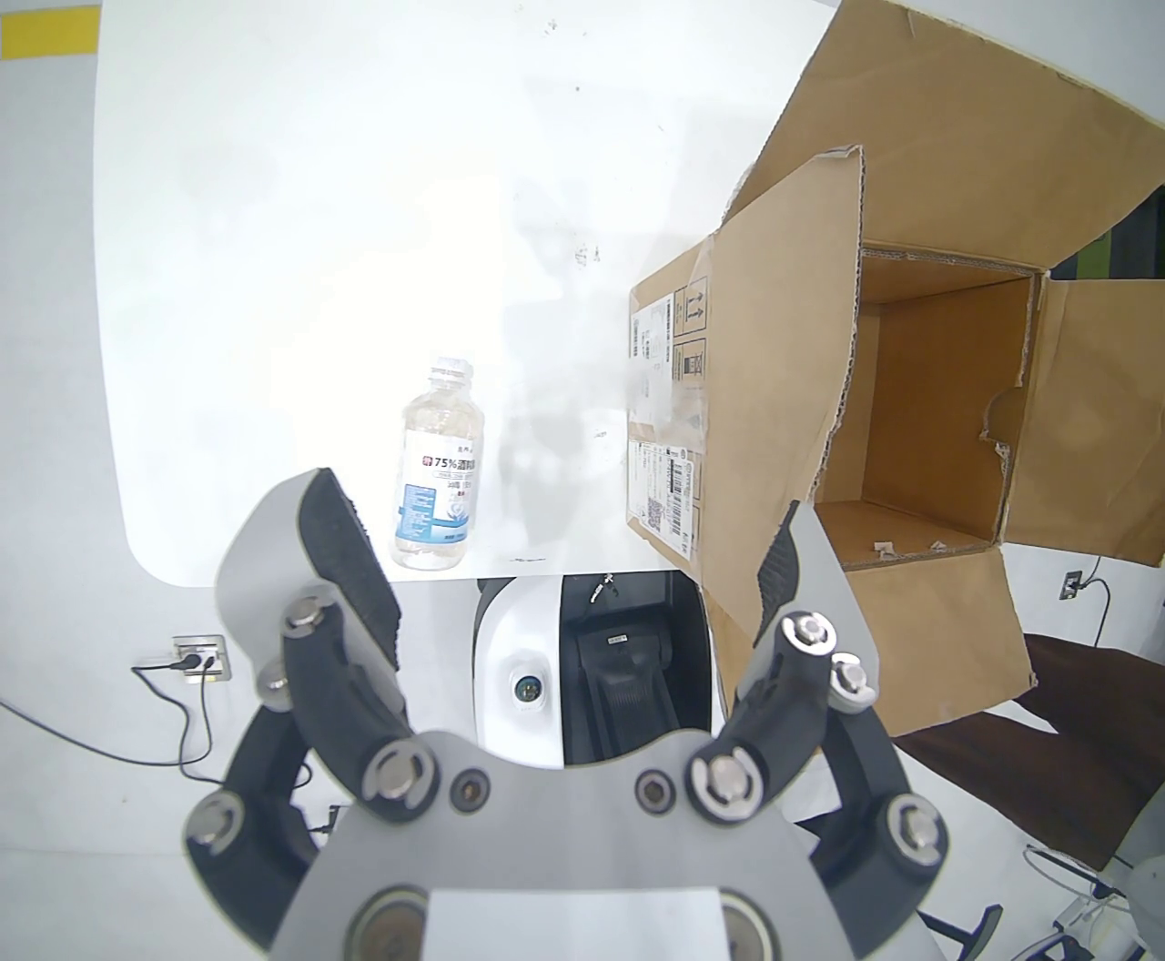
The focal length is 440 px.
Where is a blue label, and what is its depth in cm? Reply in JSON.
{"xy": [437, 464], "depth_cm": 35.2}
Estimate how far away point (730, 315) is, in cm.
24.1
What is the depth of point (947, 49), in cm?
17.8
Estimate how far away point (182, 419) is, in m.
0.356
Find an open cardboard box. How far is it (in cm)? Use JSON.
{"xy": [921, 409], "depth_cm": 43.1}
